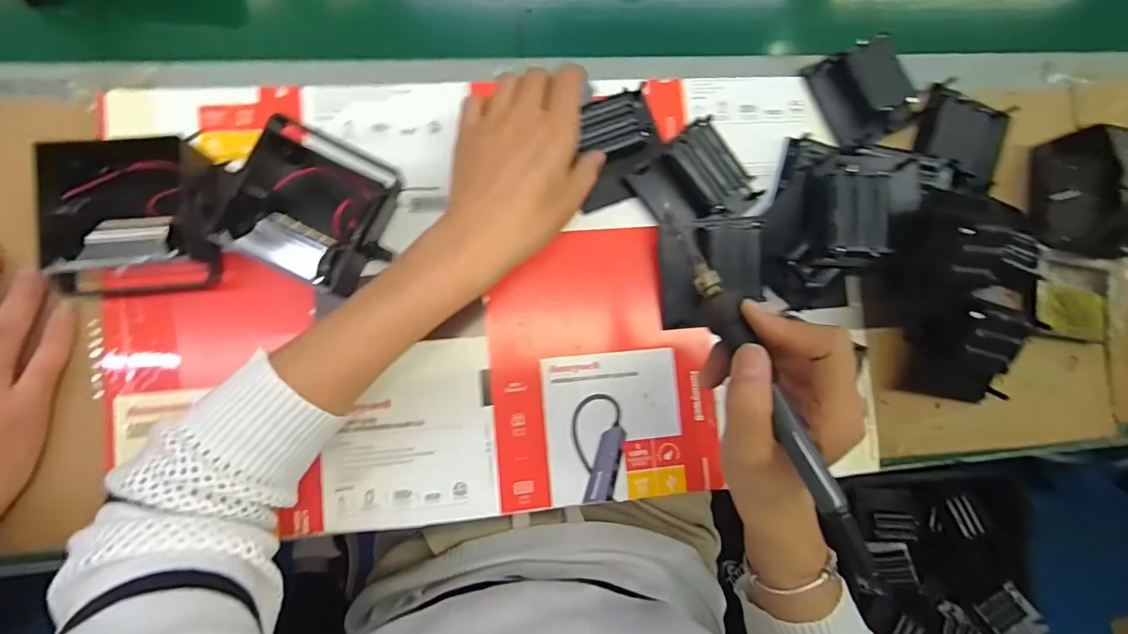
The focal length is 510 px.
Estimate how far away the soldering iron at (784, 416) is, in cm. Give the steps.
Opposite edges: (674, 219), (876, 594)
Actual size parallel to the image plane ≈ 21.4 cm
Size in the image = sqrt((876 - 674)^2 + (594 - 219)^2) = 426 px
Distance = focal length * actual size / size in the image = 510 * 21.4 / 426 = 25.6 cm
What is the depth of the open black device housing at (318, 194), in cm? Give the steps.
Opposite edges: (226, 184), (392, 254)
Actual size parallel to the image plane ≈ 12.3 cm
Size in the image = sqrt((392 - 226)^2 + (254 - 184)^2) = 180 px
Distance = focal length * actual size / size in the image = 510 * 12.3 / 180 = 34.9 cm
